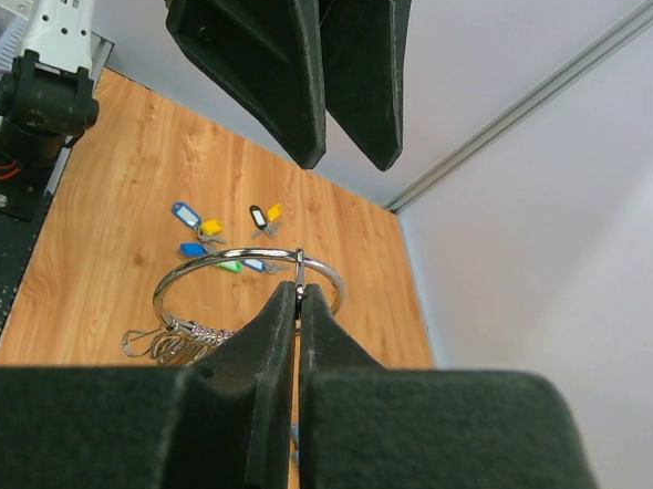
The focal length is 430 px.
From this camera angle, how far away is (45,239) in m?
0.492

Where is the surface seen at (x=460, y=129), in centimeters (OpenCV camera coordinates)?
(30.1, -25.7, 96.4)

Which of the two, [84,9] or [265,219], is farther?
[265,219]

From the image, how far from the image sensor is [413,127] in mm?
945

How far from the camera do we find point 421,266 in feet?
3.323

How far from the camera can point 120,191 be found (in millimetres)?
593

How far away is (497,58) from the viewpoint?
83.1 cm

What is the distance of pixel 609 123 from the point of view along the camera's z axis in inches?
30.66

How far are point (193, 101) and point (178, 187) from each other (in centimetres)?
26.1

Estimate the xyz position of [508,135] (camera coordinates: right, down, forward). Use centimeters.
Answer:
(39.8, -23.8, 94.0)

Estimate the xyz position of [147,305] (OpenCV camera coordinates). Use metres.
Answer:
(-0.223, 0.077, 0.533)

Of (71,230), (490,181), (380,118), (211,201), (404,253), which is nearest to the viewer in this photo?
(380,118)

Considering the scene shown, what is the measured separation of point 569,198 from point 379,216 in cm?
40.3

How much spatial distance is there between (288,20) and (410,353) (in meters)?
0.765

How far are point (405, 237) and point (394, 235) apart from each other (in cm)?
5.7

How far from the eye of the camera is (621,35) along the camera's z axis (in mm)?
796

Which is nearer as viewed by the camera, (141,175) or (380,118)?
(380,118)

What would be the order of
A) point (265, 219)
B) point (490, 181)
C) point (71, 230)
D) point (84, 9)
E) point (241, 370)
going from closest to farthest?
point (241, 370) → point (84, 9) → point (71, 230) → point (265, 219) → point (490, 181)

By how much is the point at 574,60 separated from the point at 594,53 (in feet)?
0.111

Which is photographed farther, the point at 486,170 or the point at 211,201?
the point at 486,170

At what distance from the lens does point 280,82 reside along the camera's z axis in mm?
152

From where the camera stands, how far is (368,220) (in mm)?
991

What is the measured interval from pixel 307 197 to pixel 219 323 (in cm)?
37.2
